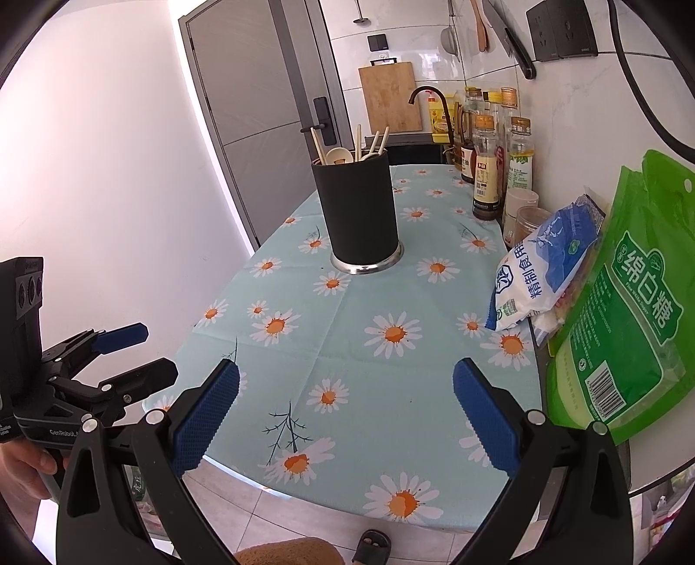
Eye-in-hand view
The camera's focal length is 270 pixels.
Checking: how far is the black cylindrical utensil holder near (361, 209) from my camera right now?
34.1 cm
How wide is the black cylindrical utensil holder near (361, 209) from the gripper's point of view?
10.0 cm
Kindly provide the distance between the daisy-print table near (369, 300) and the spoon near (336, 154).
22.6 cm
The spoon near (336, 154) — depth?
37.1 cm
